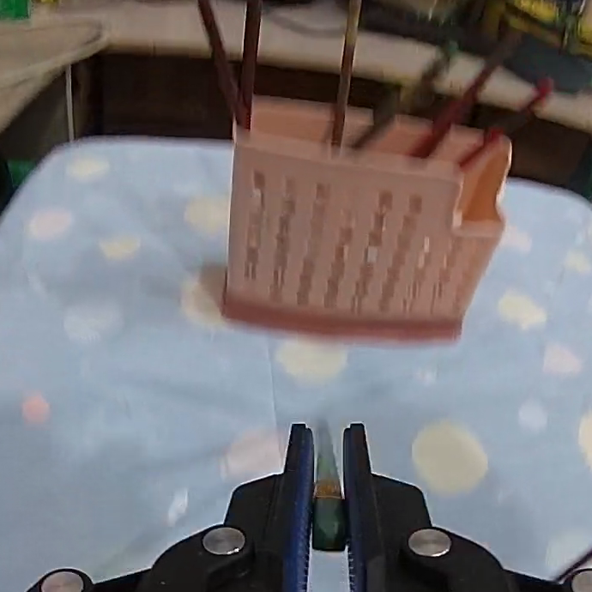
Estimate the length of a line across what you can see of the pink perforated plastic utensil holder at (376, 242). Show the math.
Physical size ≈ 17.8 cm
Edge pixels: (231, 206), (496, 246)
Size in pixels = √((496 − 231)² + (246 − 206)²) = 268 px
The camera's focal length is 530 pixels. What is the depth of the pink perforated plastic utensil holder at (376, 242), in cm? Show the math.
Distance from the camera = focal length × physical size / size in pixels = 530 × 17.8 / 268 = 35.2 cm
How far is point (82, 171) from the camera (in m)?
0.491
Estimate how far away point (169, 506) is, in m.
0.271
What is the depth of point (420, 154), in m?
0.348
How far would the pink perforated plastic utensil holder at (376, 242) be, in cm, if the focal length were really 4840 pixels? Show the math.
Distance from the camera = focal length × physical size / size in pixels = 4840 × 17.8 / 268 = 321.5 cm
